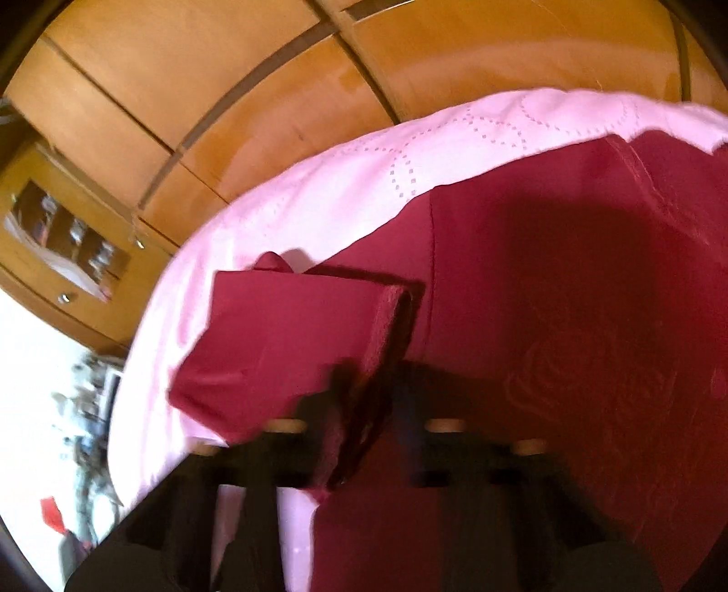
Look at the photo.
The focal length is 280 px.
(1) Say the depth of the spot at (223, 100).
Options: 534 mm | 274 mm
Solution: 274 mm
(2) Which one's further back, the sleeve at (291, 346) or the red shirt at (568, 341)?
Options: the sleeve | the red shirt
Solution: the sleeve
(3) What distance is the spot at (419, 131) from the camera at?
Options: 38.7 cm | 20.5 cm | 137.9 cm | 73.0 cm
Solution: 20.5 cm
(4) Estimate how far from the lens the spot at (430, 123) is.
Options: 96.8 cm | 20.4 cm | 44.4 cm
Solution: 20.4 cm
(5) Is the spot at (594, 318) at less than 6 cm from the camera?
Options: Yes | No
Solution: No
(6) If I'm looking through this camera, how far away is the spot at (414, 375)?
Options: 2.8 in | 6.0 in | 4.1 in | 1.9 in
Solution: 4.1 in
